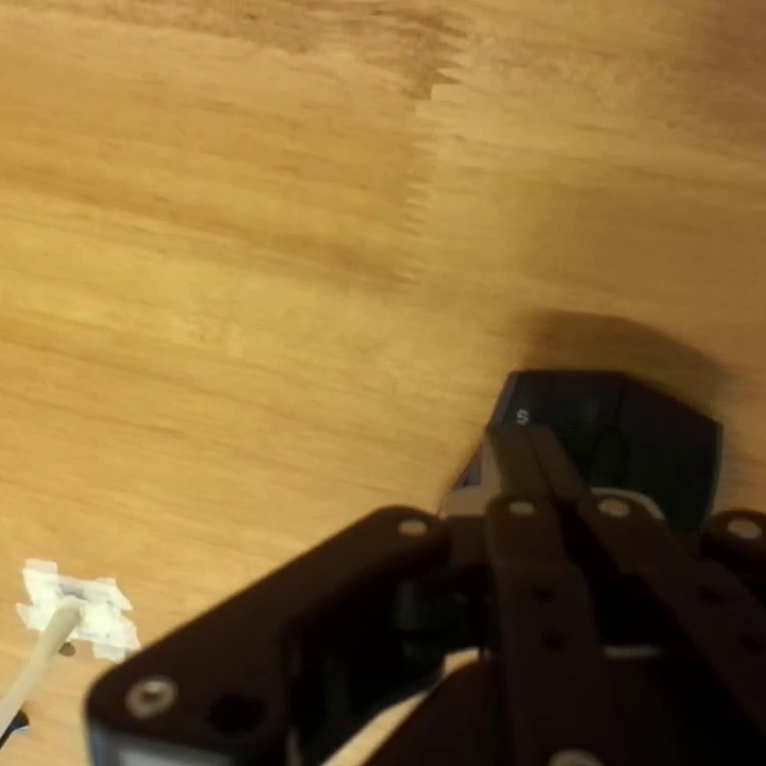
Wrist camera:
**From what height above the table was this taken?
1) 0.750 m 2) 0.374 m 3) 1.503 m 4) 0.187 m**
4)

